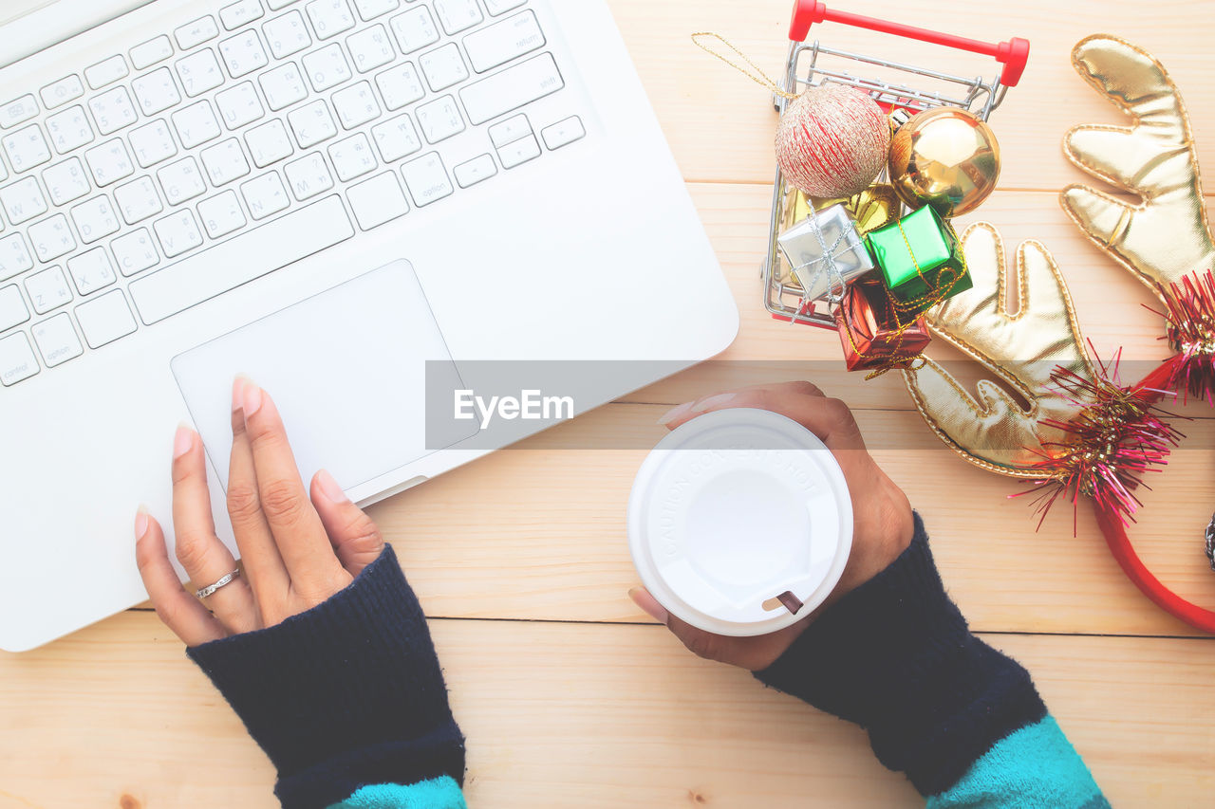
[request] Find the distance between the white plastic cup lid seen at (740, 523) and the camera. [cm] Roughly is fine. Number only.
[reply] 36
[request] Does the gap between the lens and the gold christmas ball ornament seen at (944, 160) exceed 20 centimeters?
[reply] Yes.
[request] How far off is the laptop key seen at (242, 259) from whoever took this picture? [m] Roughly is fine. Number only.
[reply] 0.42
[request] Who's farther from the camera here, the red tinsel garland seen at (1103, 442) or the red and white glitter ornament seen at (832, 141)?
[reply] red tinsel garland
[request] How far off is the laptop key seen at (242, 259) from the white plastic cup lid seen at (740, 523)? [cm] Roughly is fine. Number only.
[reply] 24
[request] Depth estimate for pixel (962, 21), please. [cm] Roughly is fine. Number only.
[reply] 46
